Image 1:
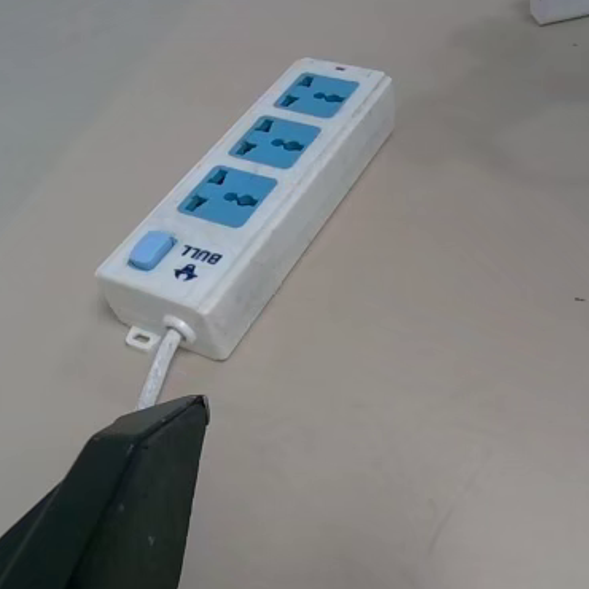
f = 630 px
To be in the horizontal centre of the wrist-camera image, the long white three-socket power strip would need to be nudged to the right.
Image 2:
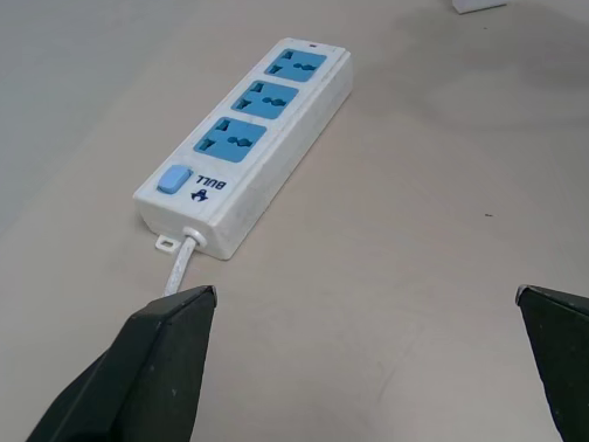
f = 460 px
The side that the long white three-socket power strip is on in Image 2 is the left.
